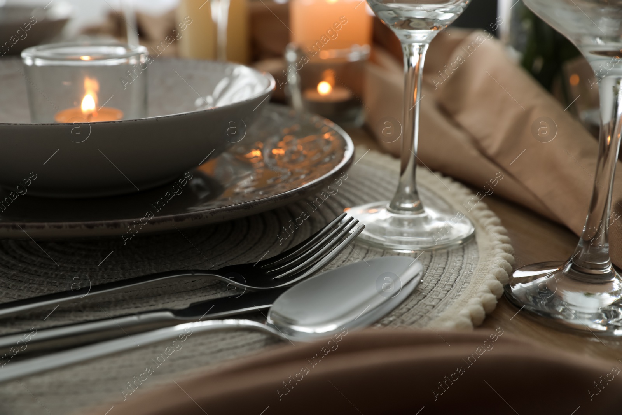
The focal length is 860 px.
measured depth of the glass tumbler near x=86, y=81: 18.8 inches
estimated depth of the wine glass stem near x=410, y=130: 16.9 inches
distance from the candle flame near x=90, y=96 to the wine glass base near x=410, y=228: 7.7 inches
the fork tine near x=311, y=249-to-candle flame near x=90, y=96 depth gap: 3.9 inches
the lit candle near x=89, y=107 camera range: 19.0 inches
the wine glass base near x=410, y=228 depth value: 16.7 inches
